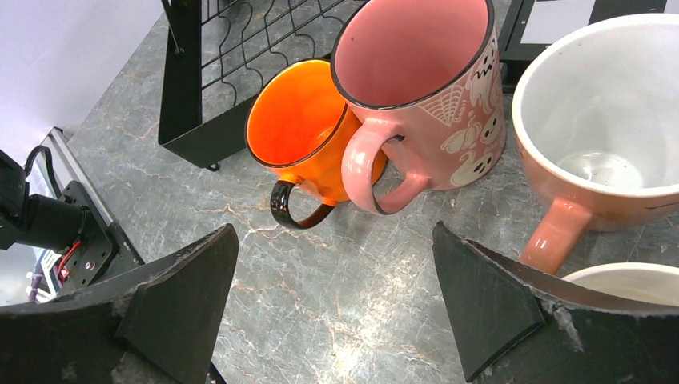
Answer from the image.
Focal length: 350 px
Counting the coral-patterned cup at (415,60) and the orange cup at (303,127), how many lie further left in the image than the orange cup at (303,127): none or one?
none
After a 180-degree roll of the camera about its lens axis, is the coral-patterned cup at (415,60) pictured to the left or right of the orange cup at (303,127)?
left
